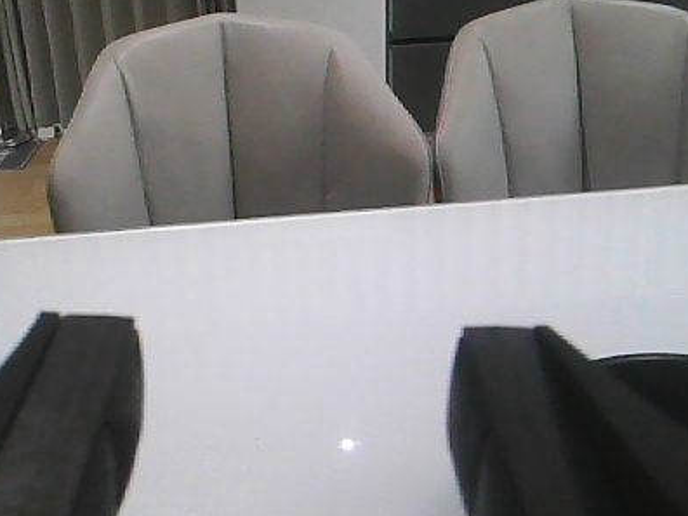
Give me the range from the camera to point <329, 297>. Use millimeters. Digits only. 728
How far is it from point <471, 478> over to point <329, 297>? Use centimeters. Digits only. 62
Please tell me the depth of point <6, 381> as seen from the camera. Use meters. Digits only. 0.09
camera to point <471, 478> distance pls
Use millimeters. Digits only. 108
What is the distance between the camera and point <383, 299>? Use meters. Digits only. 0.72
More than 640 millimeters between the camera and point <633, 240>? Yes
